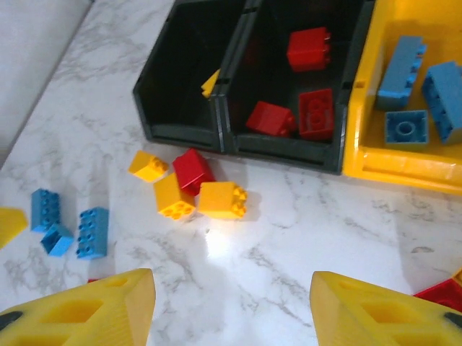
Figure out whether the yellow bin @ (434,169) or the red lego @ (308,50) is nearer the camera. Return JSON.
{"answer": "yellow bin"}
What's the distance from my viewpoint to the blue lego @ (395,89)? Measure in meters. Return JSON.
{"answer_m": 0.250}
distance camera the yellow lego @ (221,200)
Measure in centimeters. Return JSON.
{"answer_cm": 28.7}
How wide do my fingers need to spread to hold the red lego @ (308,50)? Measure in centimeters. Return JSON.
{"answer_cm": 4.4}
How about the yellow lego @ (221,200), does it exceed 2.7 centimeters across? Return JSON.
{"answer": true}
